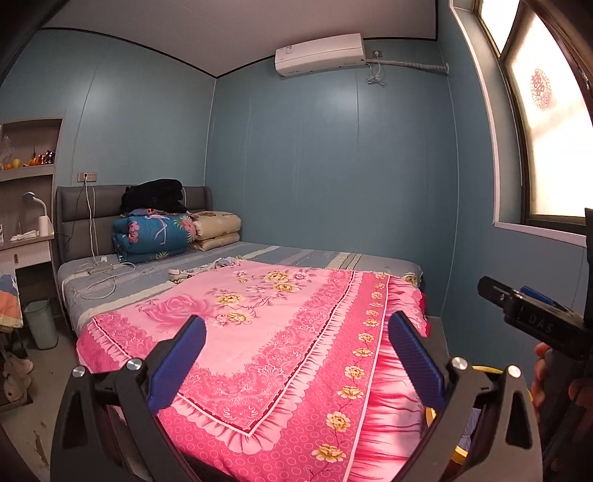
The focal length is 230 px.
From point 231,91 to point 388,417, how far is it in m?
3.18

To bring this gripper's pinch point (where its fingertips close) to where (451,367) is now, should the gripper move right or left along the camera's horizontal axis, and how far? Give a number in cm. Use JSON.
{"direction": "right", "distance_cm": 6.4}

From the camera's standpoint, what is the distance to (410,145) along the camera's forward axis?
1.56 metres

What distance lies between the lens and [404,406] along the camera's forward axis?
14.18 inches

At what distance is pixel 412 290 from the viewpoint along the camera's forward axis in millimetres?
944

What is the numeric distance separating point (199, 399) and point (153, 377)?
433 millimetres

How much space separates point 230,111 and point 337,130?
4.609 feet

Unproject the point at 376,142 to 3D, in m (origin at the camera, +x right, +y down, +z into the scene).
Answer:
(0.674, -0.923, 1.686)

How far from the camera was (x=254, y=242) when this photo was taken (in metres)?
2.38

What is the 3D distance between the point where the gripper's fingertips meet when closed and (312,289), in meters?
0.92

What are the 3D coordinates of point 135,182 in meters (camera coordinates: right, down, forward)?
(-1.586, -0.683, 1.762)

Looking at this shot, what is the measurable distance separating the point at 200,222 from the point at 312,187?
1045 millimetres

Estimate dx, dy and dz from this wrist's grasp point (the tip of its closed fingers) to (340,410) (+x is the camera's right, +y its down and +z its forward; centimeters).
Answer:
(8.8, 28.4, 24.3)

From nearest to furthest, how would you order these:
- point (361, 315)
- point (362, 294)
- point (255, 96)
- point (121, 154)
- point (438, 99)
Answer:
1. point (361, 315)
2. point (362, 294)
3. point (438, 99)
4. point (121, 154)
5. point (255, 96)

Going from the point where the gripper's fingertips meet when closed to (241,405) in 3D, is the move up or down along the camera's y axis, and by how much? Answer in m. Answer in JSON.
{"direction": "down", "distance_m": 0.280}

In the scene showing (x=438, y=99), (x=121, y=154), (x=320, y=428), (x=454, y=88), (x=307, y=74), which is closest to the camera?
(x=320, y=428)

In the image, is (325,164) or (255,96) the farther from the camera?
(255,96)

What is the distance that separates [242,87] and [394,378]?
299.7 cm

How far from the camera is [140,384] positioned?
0.202 feet

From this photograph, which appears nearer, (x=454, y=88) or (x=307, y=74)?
(x=454, y=88)

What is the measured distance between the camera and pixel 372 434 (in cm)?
30.3

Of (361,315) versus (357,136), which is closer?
(361,315)

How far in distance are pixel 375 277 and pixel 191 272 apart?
984 mm

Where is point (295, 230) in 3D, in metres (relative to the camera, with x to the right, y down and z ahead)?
(-0.012, -0.207, 2.156)

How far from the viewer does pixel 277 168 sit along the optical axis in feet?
7.01

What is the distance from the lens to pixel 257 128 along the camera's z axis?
2.17 m

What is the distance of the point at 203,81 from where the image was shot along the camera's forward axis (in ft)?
7.10
